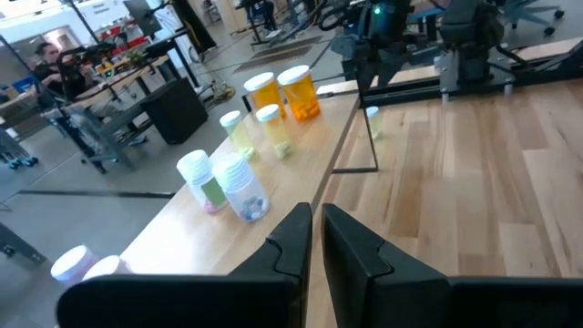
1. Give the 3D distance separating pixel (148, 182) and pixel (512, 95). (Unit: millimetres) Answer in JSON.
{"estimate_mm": 2731}
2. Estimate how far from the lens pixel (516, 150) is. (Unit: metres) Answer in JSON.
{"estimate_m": 0.427}
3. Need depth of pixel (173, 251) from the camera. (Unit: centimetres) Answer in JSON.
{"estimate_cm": 28.6}
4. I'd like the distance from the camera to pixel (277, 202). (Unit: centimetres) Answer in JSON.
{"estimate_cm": 29.0}
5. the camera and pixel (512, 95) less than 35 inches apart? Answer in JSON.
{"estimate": true}
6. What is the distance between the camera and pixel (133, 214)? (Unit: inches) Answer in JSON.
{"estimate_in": 90.8}
